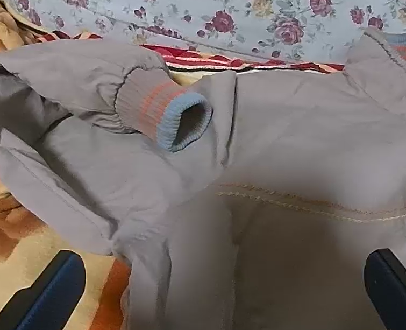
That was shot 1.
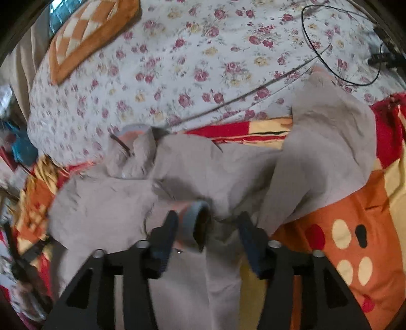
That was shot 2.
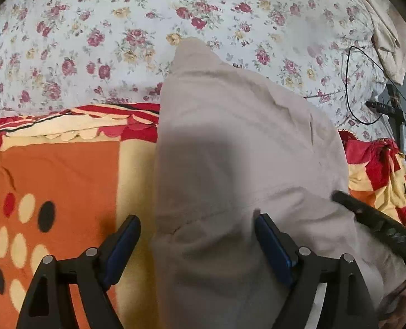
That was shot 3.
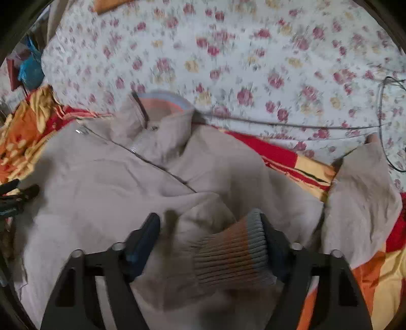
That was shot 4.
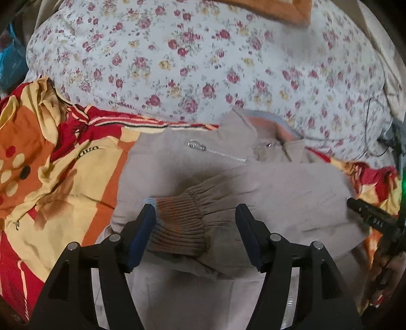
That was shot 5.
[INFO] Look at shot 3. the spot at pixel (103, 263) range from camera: 5.8 centimeters
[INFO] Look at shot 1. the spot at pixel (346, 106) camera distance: 26.4 centimeters
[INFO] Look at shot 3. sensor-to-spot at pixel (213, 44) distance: 20.3 centimeters
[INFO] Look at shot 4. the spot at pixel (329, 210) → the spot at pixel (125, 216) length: 24.3 centimeters
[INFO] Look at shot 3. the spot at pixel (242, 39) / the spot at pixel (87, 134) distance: 26.3 centimeters
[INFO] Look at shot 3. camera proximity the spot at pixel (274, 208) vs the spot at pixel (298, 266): the spot at pixel (298, 266)
